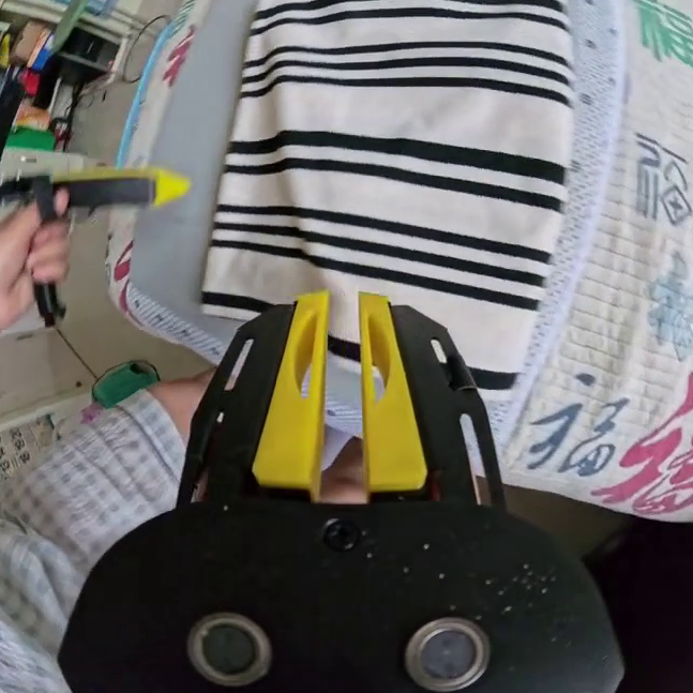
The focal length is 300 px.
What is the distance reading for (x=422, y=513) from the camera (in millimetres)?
53

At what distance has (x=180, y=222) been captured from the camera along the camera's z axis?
274 mm

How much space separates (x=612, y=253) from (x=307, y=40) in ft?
1.019

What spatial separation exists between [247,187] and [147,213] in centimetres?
15.8

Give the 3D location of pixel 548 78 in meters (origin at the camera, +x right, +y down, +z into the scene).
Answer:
(0.151, -0.186, 0.132)

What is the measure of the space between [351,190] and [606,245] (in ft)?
0.652

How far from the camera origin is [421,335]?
9.5 centimetres

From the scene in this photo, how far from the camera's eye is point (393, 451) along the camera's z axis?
68 millimetres

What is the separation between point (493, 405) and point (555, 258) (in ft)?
0.388

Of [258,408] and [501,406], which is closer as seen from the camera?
[258,408]

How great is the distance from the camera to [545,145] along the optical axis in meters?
0.152

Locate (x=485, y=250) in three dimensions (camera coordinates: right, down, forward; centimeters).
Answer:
(9.7, -6.4, 18.8)

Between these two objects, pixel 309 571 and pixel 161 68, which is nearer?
pixel 309 571

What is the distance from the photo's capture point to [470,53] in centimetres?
14.4

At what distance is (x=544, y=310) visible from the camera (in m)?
0.189

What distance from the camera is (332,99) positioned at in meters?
0.190

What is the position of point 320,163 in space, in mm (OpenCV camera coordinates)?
(-20, -143, 208)

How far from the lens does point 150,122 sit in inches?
10.66

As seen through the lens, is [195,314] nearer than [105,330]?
Yes

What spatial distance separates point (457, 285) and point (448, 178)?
76mm

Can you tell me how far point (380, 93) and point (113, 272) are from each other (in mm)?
417

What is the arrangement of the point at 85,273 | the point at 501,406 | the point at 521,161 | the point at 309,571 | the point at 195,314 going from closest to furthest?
the point at 309,571 → the point at 521,161 → the point at 501,406 → the point at 195,314 → the point at 85,273

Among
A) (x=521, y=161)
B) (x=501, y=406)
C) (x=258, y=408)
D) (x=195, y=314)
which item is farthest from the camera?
(x=195, y=314)
